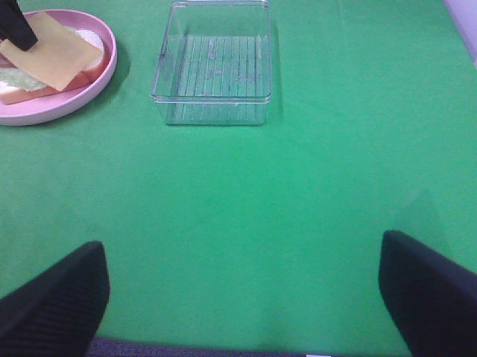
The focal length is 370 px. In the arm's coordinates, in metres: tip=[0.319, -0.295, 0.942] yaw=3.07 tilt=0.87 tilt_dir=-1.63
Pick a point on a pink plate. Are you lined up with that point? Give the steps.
Pink plate: pixel (42, 109)
Going straight down, the gripper lands at: (237, 328)
Offset right in the picture ~ -0.219 m
Offset up in the picture ~ 0.230 m
Picture right, in the arm's axes = (cos(yaw), sin(yaw)) = (cos(3.07), sin(3.07)) = (-0.997, 0.072)
Picture up, in the arm's axes = (-sin(yaw), cos(yaw)) = (-0.072, -0.997)
Move = offset right * picture right + offset up * picture up = -0.219 * (-0.997, 0.072) + 0.230 * (-0.072, -0.997) = (0.202, -0.245) m
New position = tip + move = (0.319, -0.295) + (0.202, -0.245) = (0.521, -0.540) m
Distance to move = sqrt(0.202**2 + (-0.245)**2) = 0.318 m
Lined up (within 0.02 m)? 0.318 >= 0.02, so no
